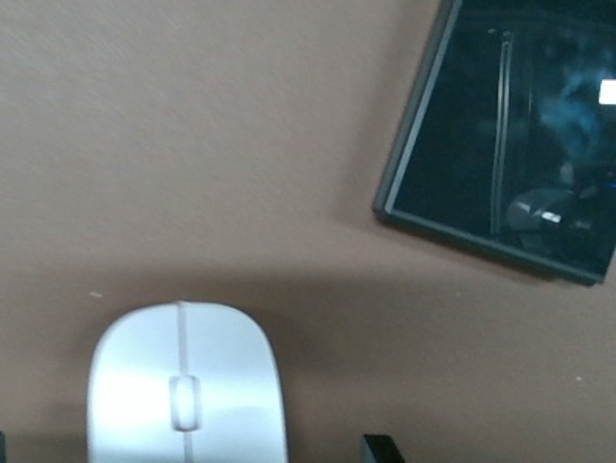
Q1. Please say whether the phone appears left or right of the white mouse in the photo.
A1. right

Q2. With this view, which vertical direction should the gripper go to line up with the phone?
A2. up

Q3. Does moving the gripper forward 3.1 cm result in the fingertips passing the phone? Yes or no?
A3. yes

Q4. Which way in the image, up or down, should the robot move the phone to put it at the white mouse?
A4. down

